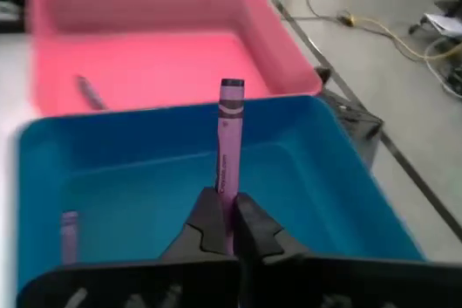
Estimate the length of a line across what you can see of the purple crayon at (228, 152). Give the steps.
Physical size ~ 5.1 cm
Edges: (225, 225), (232, 79)
Size in the image = sqrt((232 - 225)**2 + (225 - 79)**2) = 146 px
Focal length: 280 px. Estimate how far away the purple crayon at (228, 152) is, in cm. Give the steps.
Depth = focal length * physical size / size in the image = 280 * 5.1 / 146 = 9.8 cm
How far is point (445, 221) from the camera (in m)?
1.365
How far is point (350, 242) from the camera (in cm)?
25.2
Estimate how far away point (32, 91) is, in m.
0.231
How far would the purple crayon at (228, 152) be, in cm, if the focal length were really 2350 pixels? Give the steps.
Depth = focal length * physical size / size in the image = 2350 * 5.1 / 146 = 82.1 cm
